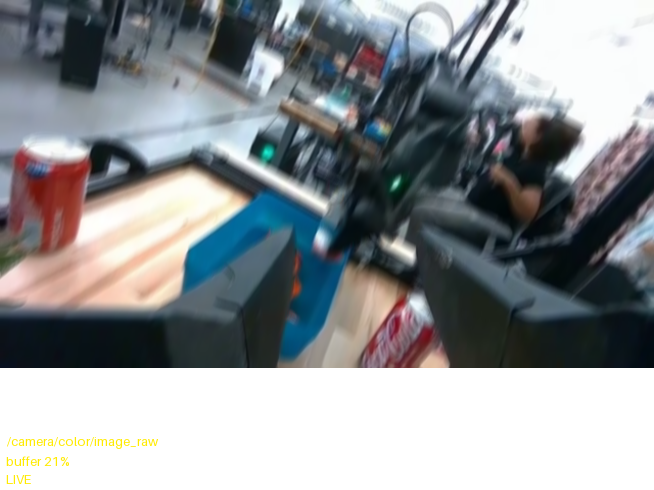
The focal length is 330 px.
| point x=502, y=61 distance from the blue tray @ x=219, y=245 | 5.16 m |
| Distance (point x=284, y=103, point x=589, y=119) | 4.48 m |
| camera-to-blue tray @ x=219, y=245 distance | 0.49 m |
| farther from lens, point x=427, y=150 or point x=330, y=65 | Point x=330, y=65 |
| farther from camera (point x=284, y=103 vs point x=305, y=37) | Point x=305, y=37 |
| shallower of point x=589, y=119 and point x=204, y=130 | Point x=204, y=130 |
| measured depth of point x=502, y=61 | 4.57 m |
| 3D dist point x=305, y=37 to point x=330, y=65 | 0.56 m |
